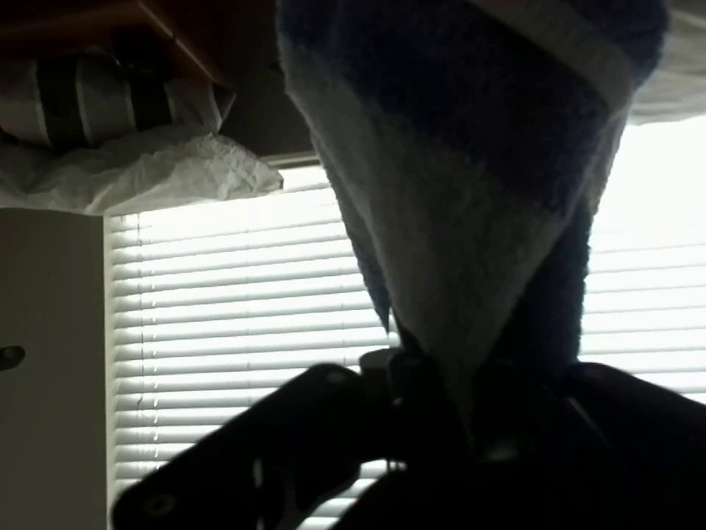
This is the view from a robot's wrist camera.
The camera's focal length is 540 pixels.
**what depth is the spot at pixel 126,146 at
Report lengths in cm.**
About 101.1 centimeters.

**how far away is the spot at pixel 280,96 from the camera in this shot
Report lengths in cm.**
Looks like 129.9 centimeters.

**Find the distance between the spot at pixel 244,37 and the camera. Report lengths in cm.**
Around 131.3 centimeters.

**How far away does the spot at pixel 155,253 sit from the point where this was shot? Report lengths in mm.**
Looks like 1442 millimeters.

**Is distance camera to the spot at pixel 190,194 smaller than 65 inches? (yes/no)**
yes

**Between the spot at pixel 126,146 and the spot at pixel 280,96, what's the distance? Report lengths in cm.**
About 42.4 centimeters.

